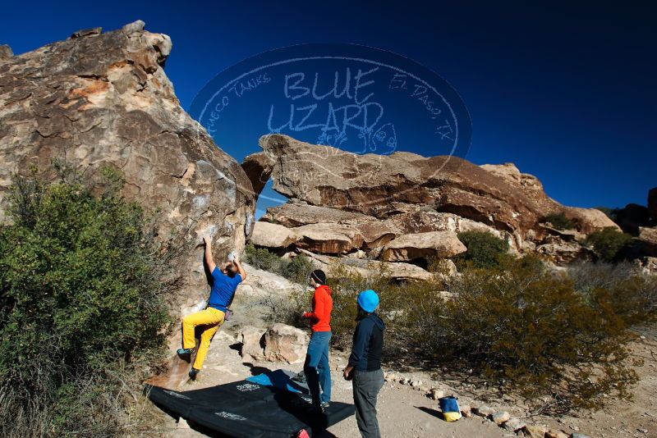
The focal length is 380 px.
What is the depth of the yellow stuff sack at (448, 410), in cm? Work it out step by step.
Edges: (446, 396), (453, 421)
True span ≈ 31.2 cm
Span in the image = √((453 − 446)² + (421 − 396)²) = 26 px
Distance = focal length × true span / span in the image = 380 × 31.2 / 26 = 456.0 cm
